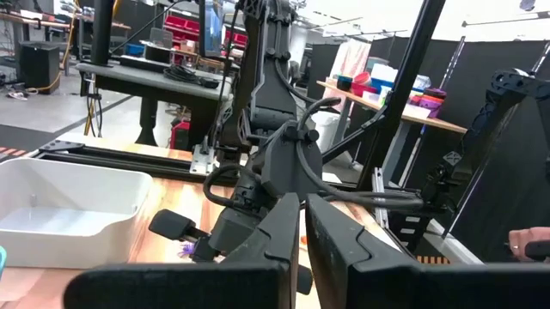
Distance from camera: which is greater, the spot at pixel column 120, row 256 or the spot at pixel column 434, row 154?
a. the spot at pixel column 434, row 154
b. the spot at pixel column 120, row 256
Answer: a
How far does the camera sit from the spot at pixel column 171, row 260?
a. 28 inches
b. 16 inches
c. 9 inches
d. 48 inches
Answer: b
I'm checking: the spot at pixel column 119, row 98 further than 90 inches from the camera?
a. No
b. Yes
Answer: b
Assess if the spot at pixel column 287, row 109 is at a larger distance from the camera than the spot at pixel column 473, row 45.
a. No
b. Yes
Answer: a
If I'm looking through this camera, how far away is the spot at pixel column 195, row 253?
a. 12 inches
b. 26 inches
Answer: a
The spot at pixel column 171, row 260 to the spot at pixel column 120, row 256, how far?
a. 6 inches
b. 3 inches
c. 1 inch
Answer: b
